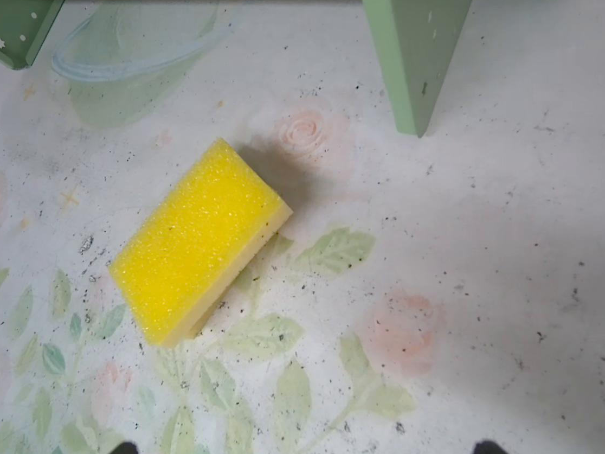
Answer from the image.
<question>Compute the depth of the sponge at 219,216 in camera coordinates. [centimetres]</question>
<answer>22.6 cm.</answer>
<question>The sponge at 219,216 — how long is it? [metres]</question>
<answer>0.114 m.</answer>
